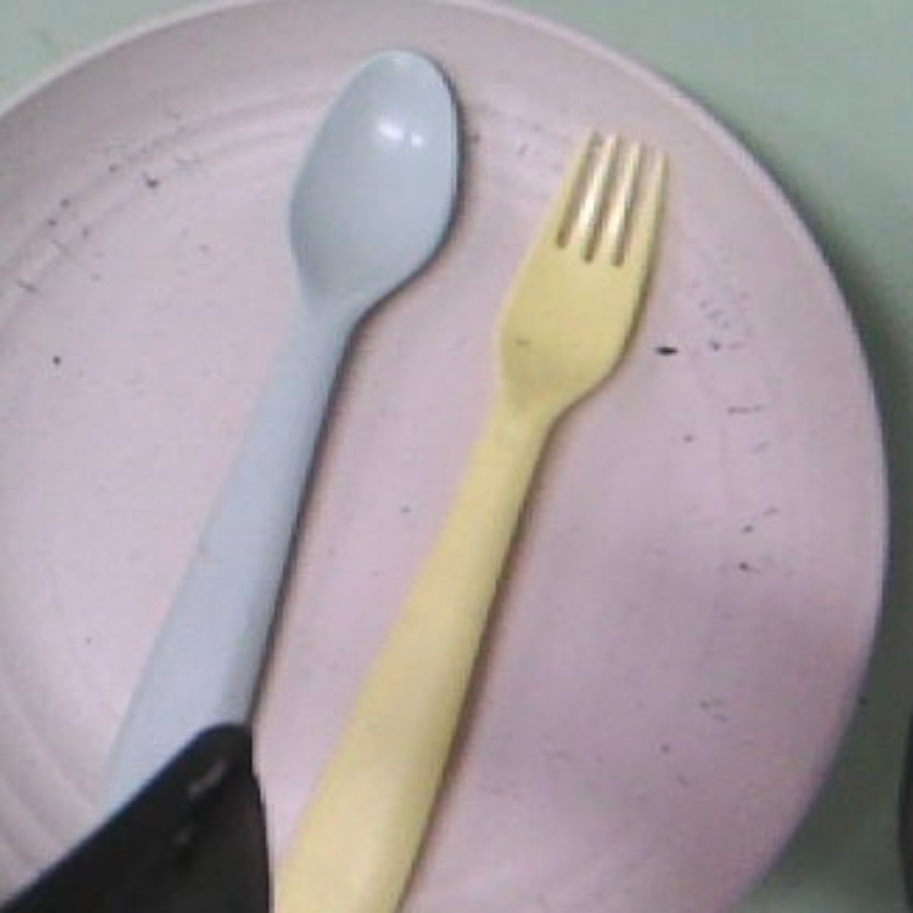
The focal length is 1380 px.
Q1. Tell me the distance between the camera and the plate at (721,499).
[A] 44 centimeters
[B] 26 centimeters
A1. [B] 26 centimeters

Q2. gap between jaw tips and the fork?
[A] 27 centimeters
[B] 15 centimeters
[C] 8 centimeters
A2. [B] 15 centimeters

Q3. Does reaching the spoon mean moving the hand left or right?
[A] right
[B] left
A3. [B] left

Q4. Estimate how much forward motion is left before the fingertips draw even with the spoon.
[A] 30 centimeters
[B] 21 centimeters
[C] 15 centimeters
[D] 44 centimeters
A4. [C] 15 centimeters

